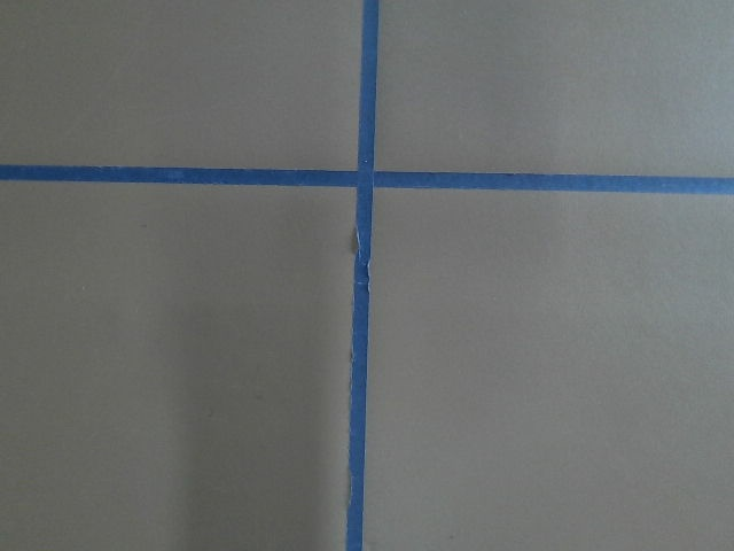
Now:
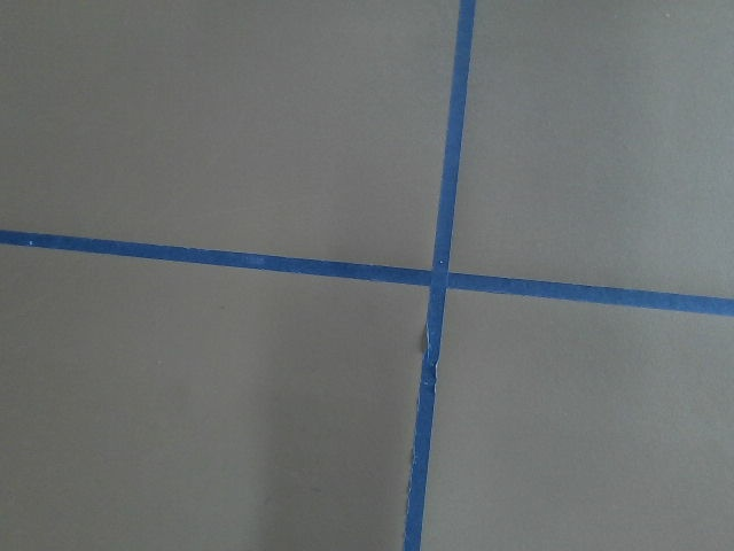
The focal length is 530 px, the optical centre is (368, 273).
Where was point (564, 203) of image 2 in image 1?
[484, 93]
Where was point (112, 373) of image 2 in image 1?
[35, 304]
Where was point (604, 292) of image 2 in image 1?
[526, 178]
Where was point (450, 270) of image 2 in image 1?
[375, 169]
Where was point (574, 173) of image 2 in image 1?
[491, 62]
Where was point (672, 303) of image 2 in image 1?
[590, 184]
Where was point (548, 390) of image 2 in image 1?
[477, 278]
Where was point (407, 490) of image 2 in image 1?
[349, 387]
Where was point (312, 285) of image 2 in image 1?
[236, 195]
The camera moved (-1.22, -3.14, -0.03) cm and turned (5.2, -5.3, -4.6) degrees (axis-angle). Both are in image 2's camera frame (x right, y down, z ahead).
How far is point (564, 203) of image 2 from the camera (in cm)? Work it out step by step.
In image 1: (484, 93)
Lens distortion: small
Without the rotation = (484, 93) rotated by (-5.2, 5.3, 4.6) degrees = (545, 153)
Shift in y = 153 − 203 = -50 px
Pixels from centre = 153 − 273 = -120 px
Depth = (focal length × move down − pixels from centre × move ahead) / shift = (530 × (-3.14) − (-120) × (-0.03)) / (-50) = (-1664.2 − 3.6) / (-50) = -1667.8 / (-50) = 33.4 cm
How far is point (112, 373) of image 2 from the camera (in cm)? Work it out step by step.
In image 1: (35, 304)
Lens distortion: small
Without the rotation = (35, 304) rotated by (-5.2, 5.3, 4.6) degrees = (95, 326)
Shift in y = 326 − 373 = -47 px
Pixels from centre = 326 − 273 = 53 px
Depth = (focal length × move down − pixels from centre × move ahead) / shift = (530 × (-3.14) − 53 × (-0.03)) / (-47) = (-1664.2 − (-1.59)) / (-47) = -1662.61 / (-47) = 35.4 cm
